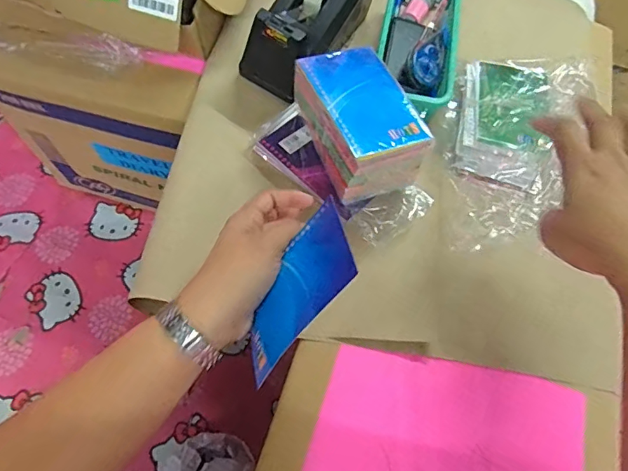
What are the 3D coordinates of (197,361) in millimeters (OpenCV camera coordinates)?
(-82, 89, 343)

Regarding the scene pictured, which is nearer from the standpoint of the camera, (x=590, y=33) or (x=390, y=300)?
(x=390, y=300)

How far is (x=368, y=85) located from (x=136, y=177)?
401 mm

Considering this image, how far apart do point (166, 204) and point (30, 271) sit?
433mm

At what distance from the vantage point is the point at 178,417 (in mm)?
667

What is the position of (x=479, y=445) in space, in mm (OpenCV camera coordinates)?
(132, 167, 378)

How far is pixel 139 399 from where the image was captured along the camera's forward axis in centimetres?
32.8

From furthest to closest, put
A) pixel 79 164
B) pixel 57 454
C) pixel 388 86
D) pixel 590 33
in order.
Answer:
pixel 79 164 > pixel 590 33 > pixel 388 86 > pixel 57 454

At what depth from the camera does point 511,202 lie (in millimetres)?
495

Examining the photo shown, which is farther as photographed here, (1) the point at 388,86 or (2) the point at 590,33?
(2) the point at 590,33

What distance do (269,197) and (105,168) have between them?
417 mm

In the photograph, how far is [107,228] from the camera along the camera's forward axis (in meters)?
0.803

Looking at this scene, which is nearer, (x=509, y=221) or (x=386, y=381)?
(x=386, y=381)

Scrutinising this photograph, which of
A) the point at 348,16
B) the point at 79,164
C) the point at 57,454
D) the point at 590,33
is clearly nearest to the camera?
the point at 57,454

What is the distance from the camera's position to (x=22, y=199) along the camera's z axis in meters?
0.816

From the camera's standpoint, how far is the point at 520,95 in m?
0.488

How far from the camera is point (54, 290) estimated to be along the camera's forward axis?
744 mm

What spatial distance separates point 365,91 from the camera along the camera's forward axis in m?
0.450

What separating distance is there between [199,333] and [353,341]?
5.63 inches

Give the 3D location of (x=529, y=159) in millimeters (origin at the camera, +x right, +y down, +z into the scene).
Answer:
(208, -74, 445)

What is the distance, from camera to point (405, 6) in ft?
1.939

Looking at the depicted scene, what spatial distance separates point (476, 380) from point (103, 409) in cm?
29.0

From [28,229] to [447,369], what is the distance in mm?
705
